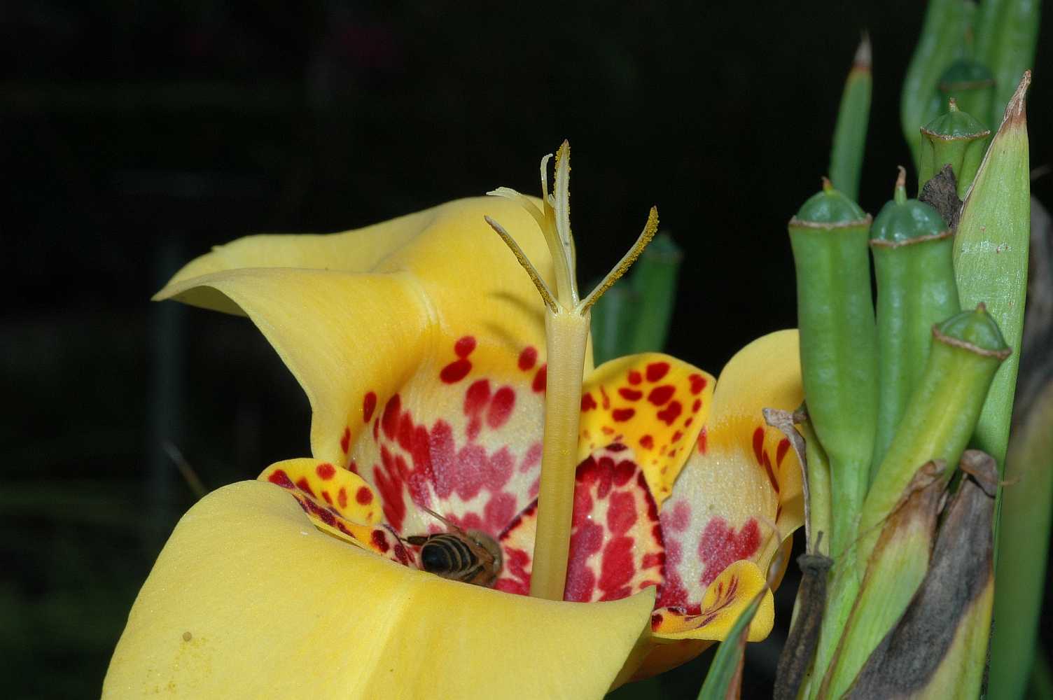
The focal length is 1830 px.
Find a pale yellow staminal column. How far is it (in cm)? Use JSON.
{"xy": [562, 369], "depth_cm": 19.4}
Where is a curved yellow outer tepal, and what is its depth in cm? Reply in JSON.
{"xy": [379, 301], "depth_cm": 20.8}
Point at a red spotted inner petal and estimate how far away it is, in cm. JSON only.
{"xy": [597, 534], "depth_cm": 21.9}
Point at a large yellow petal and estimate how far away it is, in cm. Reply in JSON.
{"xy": [735, 476], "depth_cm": 21.0}
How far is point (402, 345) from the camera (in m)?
0.210
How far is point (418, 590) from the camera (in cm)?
16.9
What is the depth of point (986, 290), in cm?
16.2
